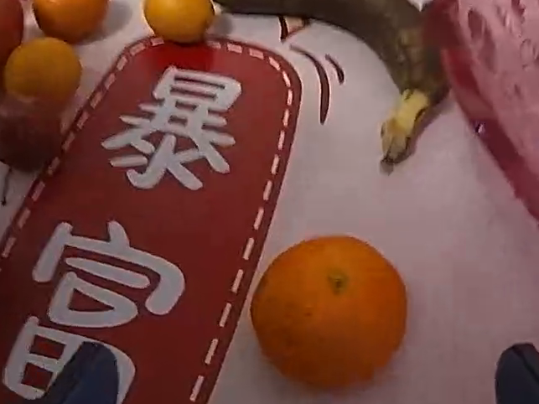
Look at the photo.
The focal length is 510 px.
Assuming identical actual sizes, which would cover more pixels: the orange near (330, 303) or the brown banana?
the orange

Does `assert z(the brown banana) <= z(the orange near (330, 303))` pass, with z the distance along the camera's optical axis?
no

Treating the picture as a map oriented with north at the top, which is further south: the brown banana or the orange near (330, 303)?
the orange

